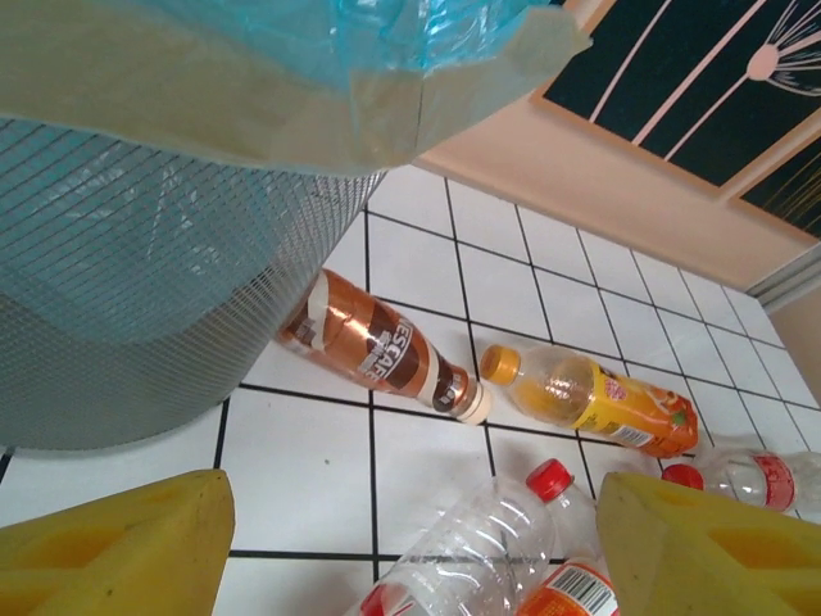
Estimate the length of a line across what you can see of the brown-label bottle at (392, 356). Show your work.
Real size ≈ 5.2 cm
Edges: (372, 390), (412, 324)
Apparent size = √((412 − 372)² + (390 − 324)²) = 77 px
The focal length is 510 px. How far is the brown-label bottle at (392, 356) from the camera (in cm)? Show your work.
Depth = focal length × real size / apparent size = 510 × 5.2 / 77 = 34.4 cm
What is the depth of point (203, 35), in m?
0.07
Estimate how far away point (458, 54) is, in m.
0.09
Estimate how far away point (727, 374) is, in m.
0.64
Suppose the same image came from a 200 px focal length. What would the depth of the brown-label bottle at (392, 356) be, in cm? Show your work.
Depth = focal length × real size / apparent size = 200 × 5.2 / 77 = 13.5 cm
